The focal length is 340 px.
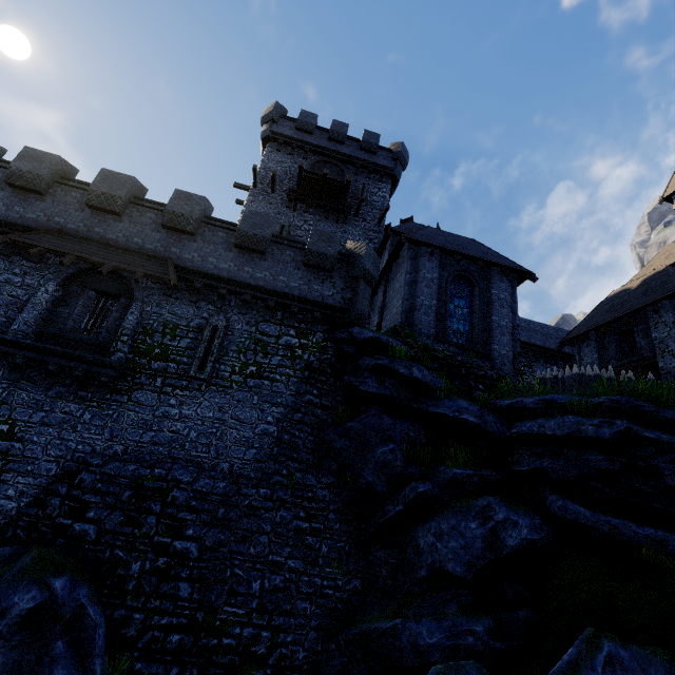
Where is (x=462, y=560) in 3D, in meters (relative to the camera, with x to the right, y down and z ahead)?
(3.19, 5.70, 8.62)

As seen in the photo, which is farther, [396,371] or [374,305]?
[374,305]

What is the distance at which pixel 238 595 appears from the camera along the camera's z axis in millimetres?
9961

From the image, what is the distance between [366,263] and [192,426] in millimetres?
9649

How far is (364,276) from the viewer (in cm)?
1515

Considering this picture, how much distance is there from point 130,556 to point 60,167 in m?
15.1

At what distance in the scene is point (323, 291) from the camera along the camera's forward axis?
14.6m

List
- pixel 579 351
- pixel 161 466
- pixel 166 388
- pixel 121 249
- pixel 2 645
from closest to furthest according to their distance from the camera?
pixel 2 645 → pixel 161 466 → pixel 166 388 → pixel 121 249 → pixel 579 351

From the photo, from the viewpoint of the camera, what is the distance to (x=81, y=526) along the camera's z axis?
9906mm

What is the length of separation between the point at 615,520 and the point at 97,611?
13172 millimetres

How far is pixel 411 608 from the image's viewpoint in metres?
8.60

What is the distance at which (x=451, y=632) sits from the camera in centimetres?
788

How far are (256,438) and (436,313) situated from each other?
31.2ft

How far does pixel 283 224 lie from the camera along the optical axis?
22359 millimetres

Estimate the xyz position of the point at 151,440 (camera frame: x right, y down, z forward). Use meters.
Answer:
(-6.37, 3.52, 11.55)

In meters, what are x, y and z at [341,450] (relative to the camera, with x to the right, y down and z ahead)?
(0.13, 4.06, 12.09)

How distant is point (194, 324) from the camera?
1333 centimetres

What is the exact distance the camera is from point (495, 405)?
1219cm

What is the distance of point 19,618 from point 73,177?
15.9 m

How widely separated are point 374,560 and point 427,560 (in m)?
2.08

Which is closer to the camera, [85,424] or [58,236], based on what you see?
[85,424]

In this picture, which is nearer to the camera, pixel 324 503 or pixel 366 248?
pixel 324 503

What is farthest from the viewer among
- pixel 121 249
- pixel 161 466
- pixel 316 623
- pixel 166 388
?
pixel 121 249
